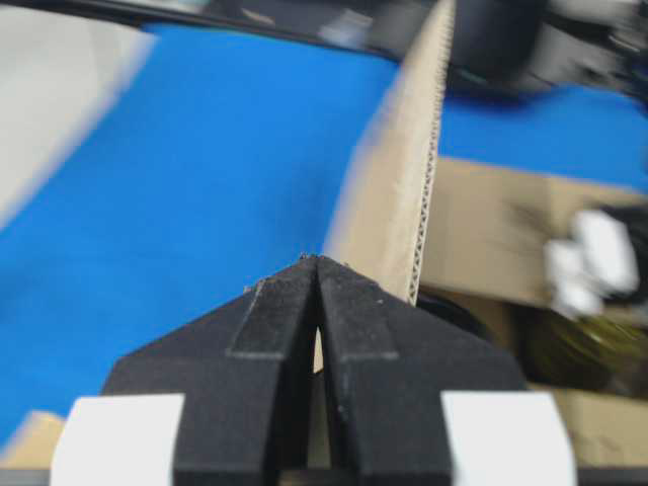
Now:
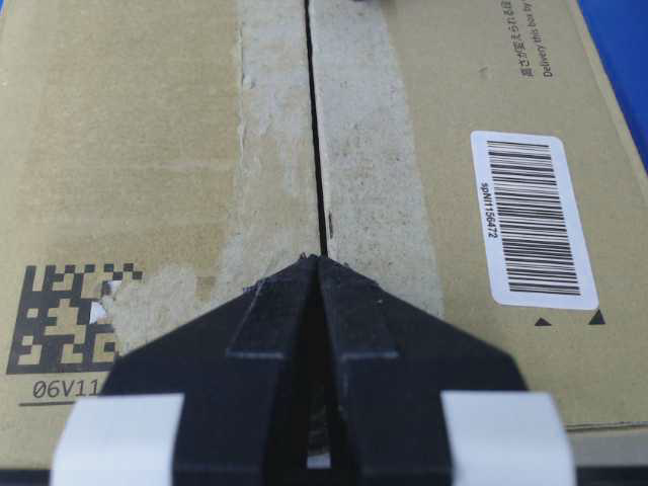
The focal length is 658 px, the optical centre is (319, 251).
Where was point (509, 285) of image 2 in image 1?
out of view
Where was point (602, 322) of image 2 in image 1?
out of view
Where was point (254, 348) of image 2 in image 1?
on the gripper
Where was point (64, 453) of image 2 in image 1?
on the gripper
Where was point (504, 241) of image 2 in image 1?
out of view
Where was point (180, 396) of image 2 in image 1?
on the gripper
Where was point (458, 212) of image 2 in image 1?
out of view
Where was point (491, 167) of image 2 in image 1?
out of view
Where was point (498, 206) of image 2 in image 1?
out of view
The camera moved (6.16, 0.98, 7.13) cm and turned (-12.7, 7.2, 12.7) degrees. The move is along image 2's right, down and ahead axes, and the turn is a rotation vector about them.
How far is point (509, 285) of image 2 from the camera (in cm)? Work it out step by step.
Same point in image 1: out of view, so can't triangulate
Depth ≈ 17.6 cm
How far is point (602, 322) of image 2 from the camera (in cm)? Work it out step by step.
Same point in image 1: out of view, so can't triangulate
Depth ≈ 17.2 cm
